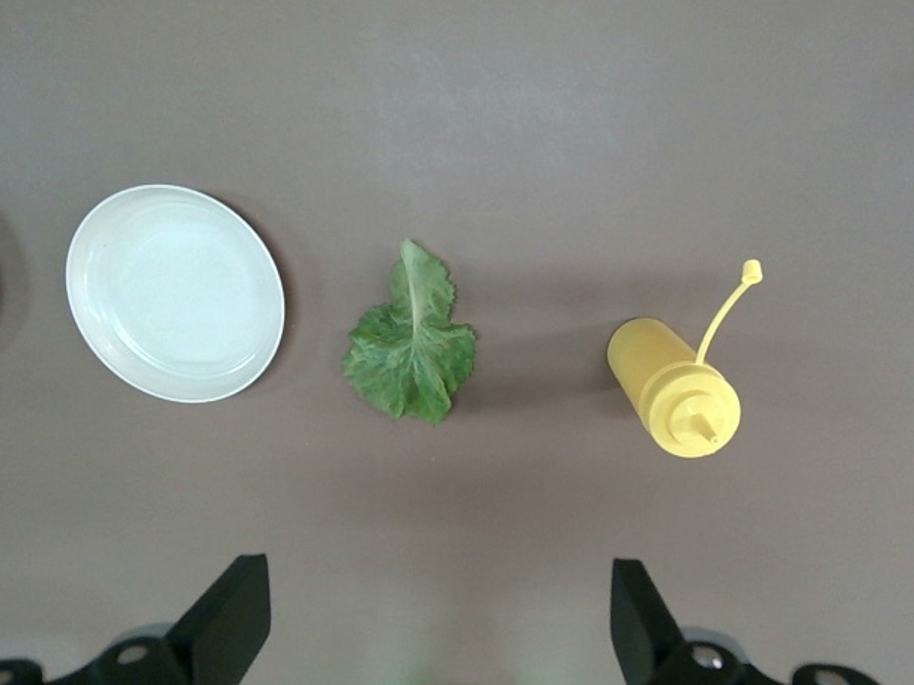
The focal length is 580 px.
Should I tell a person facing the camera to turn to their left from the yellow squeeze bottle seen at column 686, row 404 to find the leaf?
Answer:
No.
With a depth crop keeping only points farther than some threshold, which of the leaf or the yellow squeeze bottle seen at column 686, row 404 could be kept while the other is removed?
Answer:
The leaf.
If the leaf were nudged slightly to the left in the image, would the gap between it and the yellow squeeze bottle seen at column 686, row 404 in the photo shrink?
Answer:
No.
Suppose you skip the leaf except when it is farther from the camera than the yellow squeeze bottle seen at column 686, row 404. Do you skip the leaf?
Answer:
No.
